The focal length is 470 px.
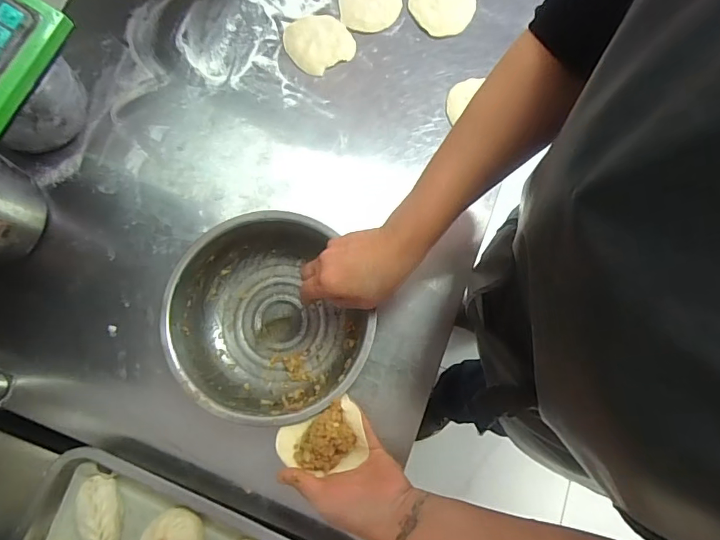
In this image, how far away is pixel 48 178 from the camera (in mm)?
647

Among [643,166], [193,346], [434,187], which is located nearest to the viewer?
[643,166]

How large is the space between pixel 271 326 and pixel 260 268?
0.270 feet

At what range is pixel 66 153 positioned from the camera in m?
0.653

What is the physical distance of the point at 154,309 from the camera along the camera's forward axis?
606mm

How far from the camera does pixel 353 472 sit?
485mm

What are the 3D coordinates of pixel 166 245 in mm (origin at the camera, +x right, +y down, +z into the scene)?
(-259, -33, 624)

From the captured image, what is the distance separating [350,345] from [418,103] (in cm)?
35.6

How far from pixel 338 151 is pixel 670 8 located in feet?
1.540

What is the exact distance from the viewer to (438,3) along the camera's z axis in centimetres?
69.8

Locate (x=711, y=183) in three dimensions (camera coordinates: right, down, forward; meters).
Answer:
(0.144, -0.036, 0.191)

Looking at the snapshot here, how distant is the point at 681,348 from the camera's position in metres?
0.207

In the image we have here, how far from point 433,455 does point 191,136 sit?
101.1 centimetres

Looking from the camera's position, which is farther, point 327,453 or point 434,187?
point 327,453

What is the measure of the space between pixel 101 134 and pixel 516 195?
57.6cm

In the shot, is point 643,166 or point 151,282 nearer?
point 643,166

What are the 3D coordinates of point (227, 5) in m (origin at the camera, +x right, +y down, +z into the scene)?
(-0.199, -0.398, 0.703)

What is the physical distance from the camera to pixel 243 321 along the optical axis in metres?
0.604

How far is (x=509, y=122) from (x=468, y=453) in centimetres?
106.9

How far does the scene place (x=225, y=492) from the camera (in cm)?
57.3

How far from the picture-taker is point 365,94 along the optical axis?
67.1 cm

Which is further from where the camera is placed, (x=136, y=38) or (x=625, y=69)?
(x=136, y=38)

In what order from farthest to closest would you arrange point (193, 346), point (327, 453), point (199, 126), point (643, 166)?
point (199, 126) > point (193, 346) > point (327, 453) > point (643, 166)
